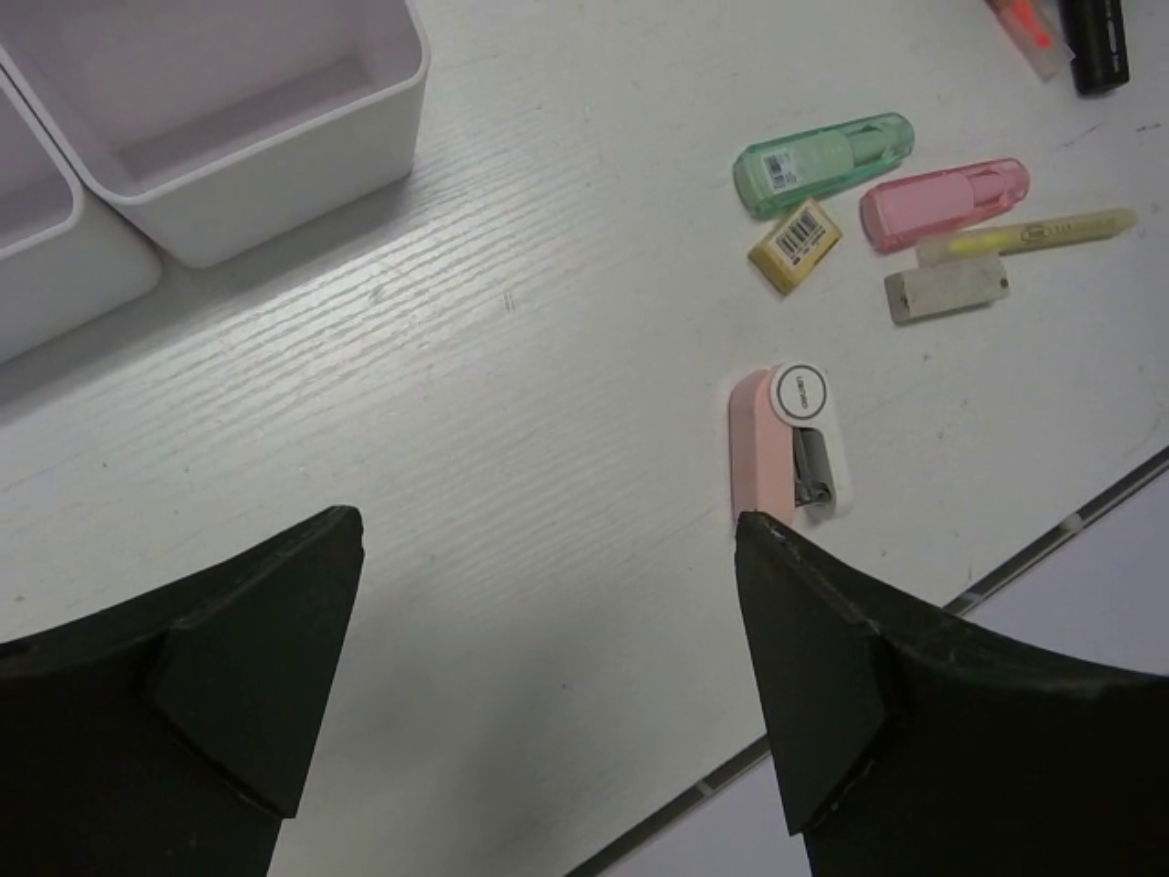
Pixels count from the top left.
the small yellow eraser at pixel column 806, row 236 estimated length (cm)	3.5
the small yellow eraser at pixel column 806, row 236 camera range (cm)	29.0
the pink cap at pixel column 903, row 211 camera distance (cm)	30.2
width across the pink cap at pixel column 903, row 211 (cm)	2.5
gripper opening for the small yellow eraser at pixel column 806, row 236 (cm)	2.2
